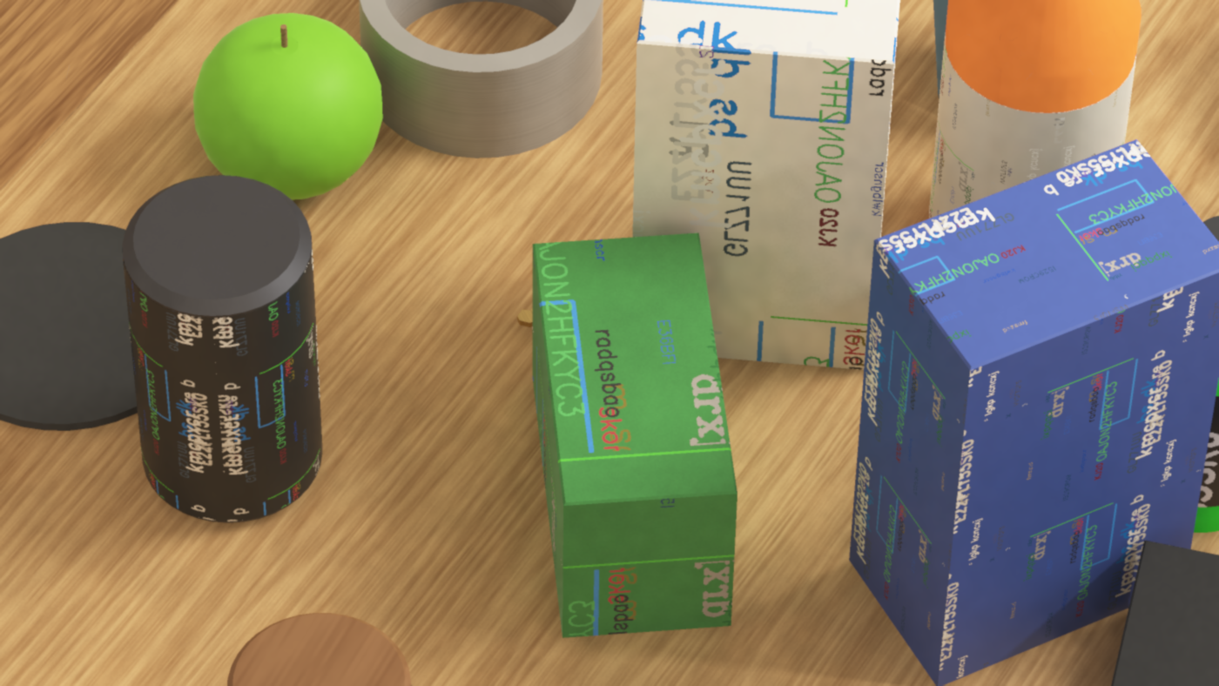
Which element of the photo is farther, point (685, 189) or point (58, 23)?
point (58, 23)

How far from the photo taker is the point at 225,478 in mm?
1757

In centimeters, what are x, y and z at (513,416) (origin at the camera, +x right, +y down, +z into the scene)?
(-3.6, 2.7, 181.6)

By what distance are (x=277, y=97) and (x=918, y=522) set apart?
0.311m

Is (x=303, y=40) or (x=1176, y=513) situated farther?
(x=303, y=40)

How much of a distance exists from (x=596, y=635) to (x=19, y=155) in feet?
4.662

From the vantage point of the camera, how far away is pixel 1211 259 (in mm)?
1637

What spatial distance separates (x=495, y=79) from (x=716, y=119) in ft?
0.510

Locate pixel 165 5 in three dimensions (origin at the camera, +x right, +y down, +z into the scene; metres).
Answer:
(-0.289, -0.219, 3.192)

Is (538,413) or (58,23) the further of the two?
(58,23)

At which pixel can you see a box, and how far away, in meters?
(1033, 407), 1.638 meters

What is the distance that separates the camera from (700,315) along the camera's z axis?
1.748 metres

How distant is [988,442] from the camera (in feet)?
5.381

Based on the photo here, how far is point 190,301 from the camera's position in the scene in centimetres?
169.1

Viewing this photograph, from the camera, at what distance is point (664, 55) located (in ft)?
5.628

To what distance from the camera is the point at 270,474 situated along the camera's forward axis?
176.2cm

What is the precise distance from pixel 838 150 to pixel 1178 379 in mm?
157

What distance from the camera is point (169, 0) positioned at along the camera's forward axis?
319.5 centimetres
